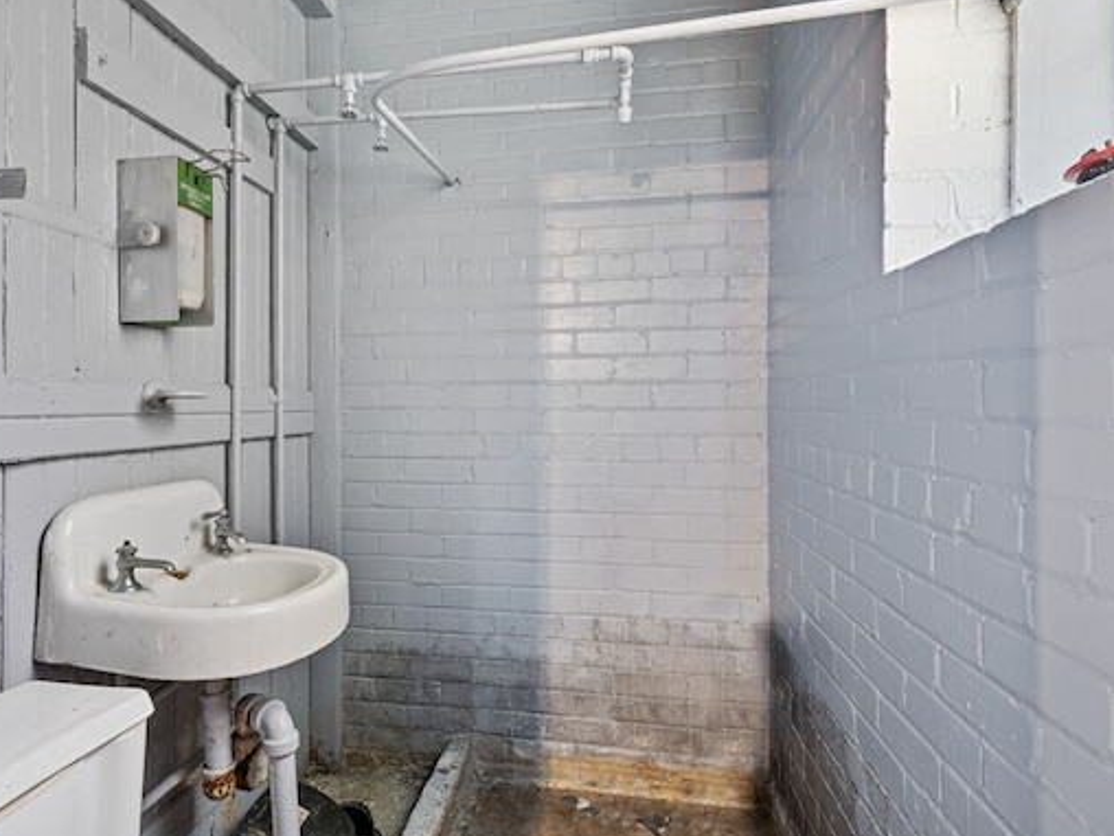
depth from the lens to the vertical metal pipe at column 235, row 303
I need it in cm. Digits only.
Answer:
167.9
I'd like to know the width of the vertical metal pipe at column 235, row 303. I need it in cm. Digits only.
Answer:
2.7
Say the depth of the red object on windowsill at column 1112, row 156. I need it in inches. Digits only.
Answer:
35.5
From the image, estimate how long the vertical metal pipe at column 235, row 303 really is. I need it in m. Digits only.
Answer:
0.897
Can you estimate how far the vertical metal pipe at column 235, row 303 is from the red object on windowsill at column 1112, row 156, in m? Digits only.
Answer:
1.446
